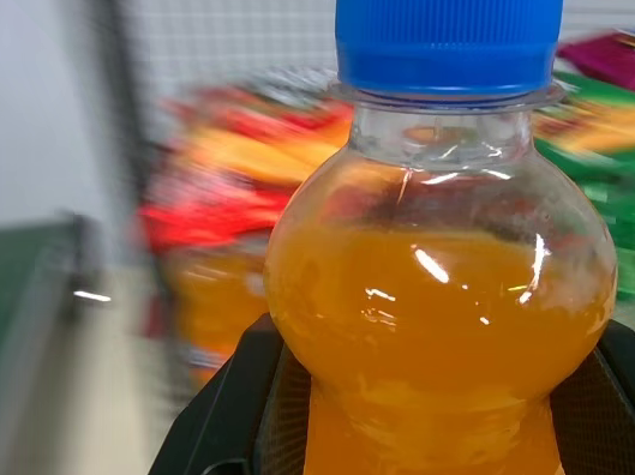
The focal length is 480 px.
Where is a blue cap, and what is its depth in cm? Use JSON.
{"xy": [449, 34], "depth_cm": 5.7}
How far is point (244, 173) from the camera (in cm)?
19.7
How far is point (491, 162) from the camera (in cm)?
6.9
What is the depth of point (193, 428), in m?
0.063
